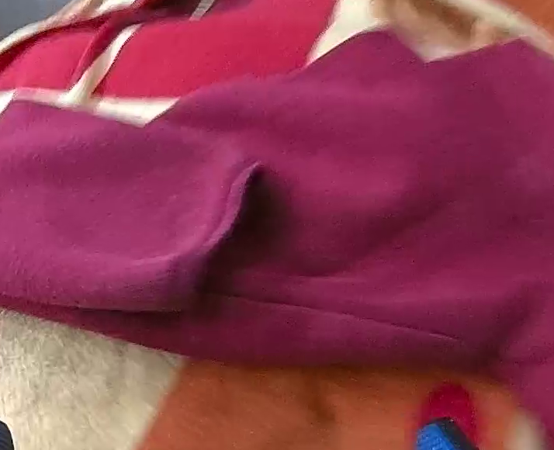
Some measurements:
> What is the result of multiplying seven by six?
Seven multiplied by six equals forty-two.
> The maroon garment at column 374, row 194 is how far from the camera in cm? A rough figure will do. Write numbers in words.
sixteen centimetres
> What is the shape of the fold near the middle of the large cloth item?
The fold forms a curved, raised edge resembling a flap.
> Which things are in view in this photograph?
A purplish-maroon garment, a patterned fabric surface in red, cream and orange, and a small pink and blue object are in view.
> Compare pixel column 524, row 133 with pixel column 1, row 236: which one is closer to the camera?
pixel column 1, row 236
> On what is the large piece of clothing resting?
On a patterned, multicoloured fabric surface.
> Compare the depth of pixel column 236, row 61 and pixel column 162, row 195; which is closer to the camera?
pixel column 162, row 195
